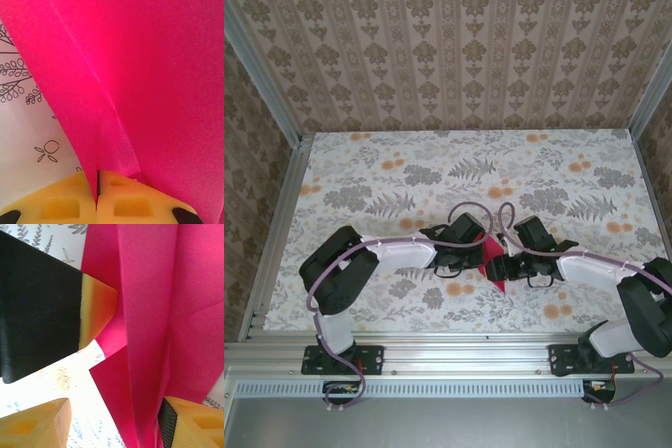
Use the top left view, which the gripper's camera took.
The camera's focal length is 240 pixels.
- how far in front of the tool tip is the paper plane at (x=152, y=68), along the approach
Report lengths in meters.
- 0.008m
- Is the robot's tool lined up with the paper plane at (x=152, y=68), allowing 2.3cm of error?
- No
